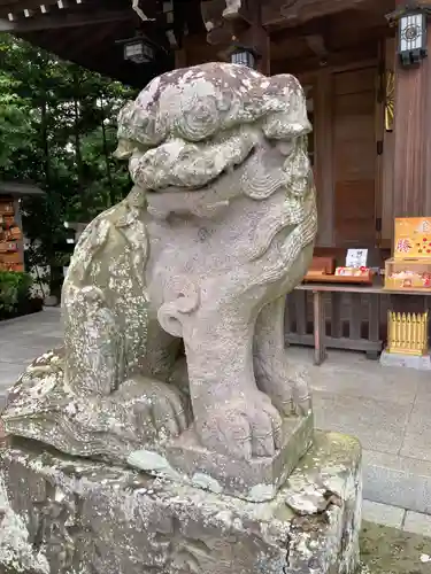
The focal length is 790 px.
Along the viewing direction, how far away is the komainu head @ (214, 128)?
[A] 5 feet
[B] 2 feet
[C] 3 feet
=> [A] 5 feet
